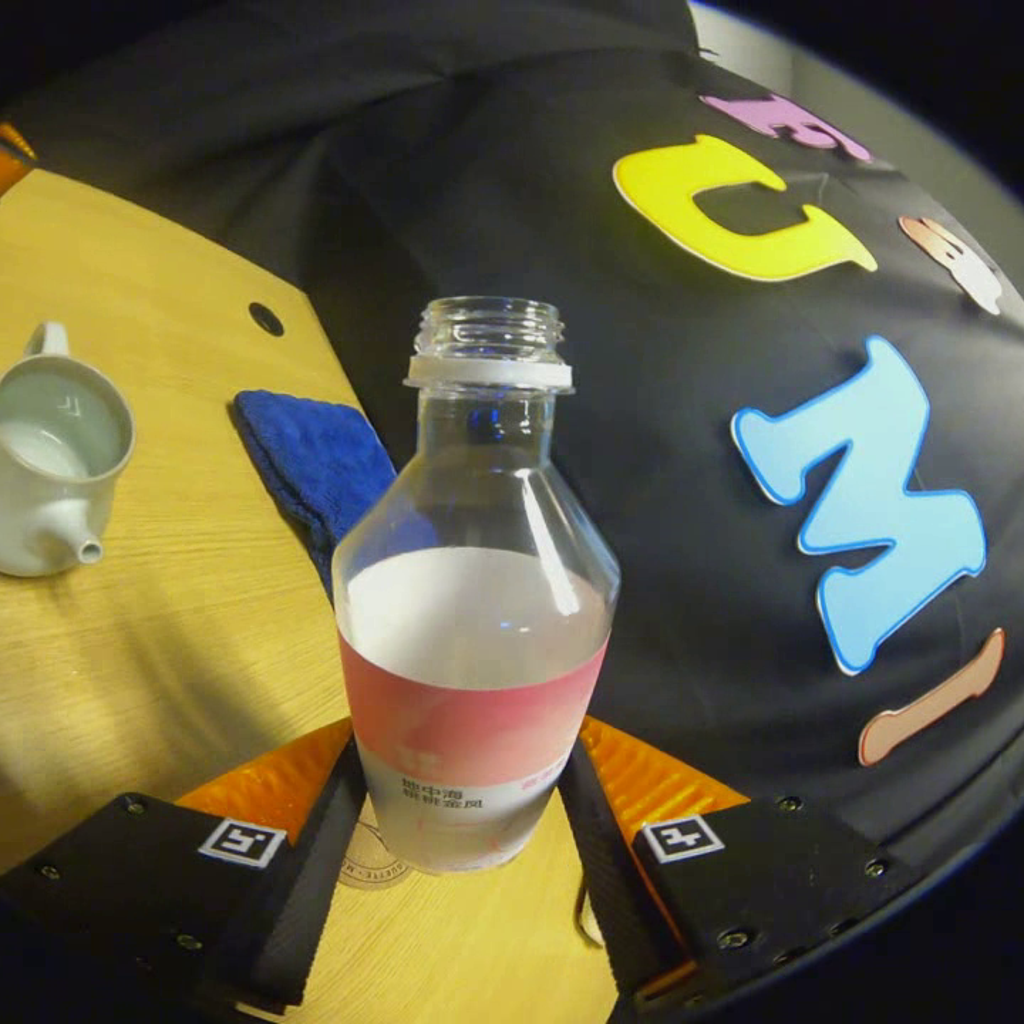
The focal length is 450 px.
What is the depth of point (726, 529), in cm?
42.4
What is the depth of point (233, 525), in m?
0.259
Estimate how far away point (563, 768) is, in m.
0.107
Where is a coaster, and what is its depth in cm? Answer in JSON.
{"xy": [374, 856], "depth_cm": 18.0}
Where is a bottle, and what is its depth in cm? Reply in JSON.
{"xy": [471, 596], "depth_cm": 7.2}
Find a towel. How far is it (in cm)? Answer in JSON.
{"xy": [313, 457], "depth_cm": 32.7}
